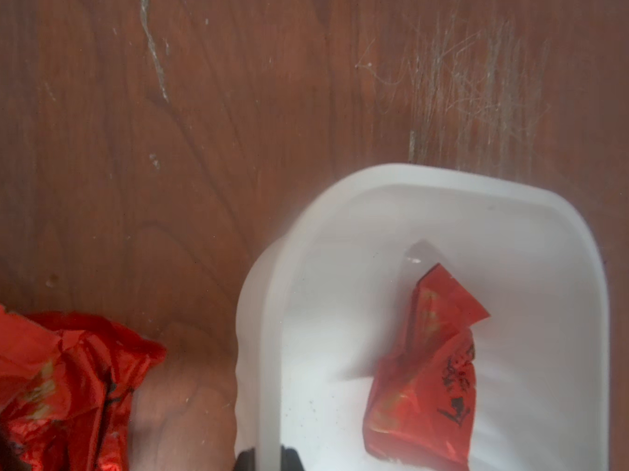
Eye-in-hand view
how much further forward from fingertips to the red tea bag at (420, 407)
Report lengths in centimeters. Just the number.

5.3

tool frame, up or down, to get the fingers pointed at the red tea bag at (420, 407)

down

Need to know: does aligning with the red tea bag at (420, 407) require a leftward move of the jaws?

no

